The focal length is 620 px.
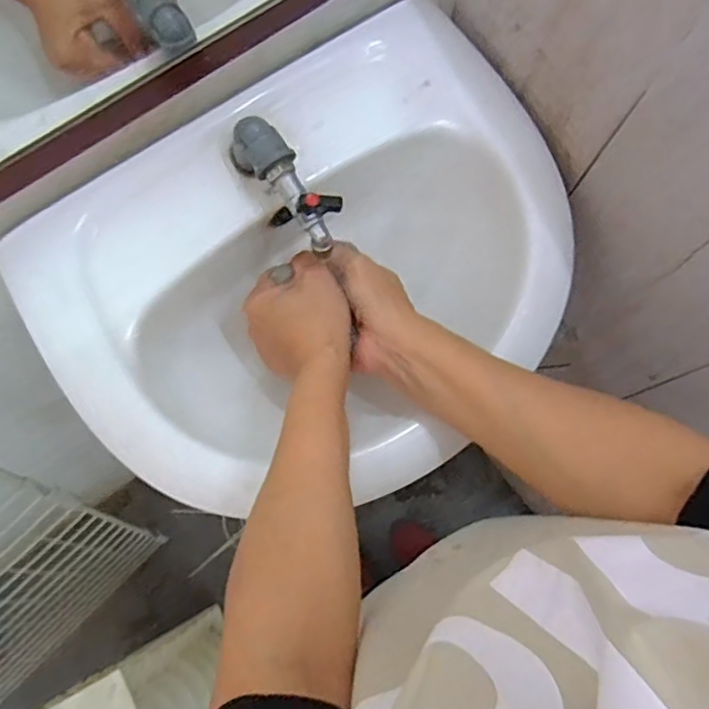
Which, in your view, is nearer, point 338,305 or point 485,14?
point 338,305

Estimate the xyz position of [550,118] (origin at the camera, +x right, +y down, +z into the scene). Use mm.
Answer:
(169, -203, 532)

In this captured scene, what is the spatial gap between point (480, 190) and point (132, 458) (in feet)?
1.166

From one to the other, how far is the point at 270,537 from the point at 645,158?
0.379 m

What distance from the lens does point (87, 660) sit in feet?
4.216

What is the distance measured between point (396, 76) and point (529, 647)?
1.433ft

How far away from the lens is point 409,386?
464 millimetres

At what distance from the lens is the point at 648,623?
192 millimetres

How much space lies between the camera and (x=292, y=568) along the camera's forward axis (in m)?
0.328

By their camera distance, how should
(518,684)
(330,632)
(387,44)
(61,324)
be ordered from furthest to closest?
(387,44) > (61,324) > (330,632) > (518,684)

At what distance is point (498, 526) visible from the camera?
452 millimetres

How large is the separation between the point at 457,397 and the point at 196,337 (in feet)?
0.736

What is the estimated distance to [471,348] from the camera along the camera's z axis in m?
0.439

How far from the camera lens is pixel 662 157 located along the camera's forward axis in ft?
1.465

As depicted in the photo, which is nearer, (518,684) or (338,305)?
(518,684)

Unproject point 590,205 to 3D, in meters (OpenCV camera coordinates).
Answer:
(0.207, -0.130, 0.543)

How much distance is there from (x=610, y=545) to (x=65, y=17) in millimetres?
589

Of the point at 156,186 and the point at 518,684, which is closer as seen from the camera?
the point at 518,684

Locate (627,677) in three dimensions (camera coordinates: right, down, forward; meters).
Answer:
(0.081, 0.096, 0.183)

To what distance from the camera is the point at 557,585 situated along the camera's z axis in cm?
26.8

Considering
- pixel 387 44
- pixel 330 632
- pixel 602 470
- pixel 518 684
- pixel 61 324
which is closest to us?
pixel 518 684

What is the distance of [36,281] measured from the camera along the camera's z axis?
1.476ft

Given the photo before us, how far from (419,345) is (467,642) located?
9.17 inches
